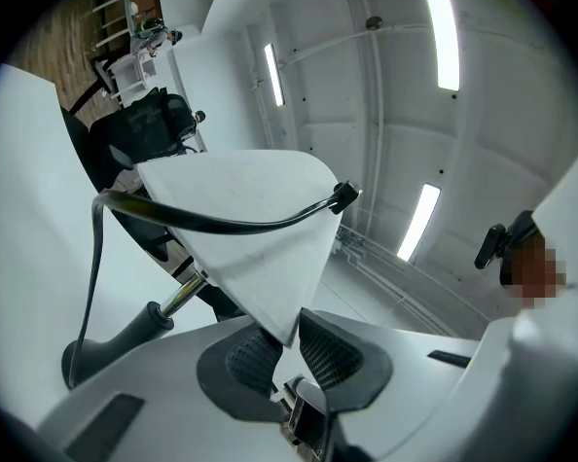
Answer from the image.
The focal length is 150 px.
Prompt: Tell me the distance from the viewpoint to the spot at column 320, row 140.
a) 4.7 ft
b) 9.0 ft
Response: b

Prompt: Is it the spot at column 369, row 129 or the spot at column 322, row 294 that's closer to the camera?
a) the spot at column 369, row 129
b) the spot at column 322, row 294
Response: a

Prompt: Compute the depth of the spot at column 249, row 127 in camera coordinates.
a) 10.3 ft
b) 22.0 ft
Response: a

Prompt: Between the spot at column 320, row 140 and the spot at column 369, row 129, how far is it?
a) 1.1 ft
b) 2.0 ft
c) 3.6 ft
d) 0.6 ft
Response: c

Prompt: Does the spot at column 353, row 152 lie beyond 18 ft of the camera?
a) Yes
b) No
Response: b

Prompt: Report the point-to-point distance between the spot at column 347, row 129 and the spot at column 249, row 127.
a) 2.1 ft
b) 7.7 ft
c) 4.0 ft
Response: b

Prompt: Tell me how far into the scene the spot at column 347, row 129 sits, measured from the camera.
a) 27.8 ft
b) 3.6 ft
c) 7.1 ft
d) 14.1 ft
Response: c

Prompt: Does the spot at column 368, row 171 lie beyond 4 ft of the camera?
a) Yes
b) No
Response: a

